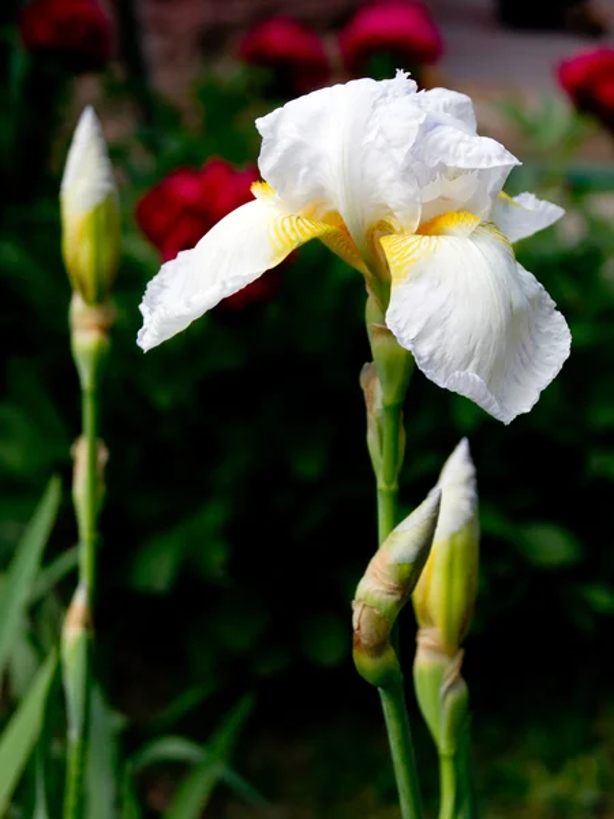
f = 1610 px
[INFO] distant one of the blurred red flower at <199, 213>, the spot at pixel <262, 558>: The spot at pixel <262, 558>.
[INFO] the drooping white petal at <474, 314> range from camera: 37.6 centimetres.
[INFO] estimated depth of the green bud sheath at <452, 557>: 45.0 centimetres.
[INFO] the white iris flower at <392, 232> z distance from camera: 41.2 centimetres.
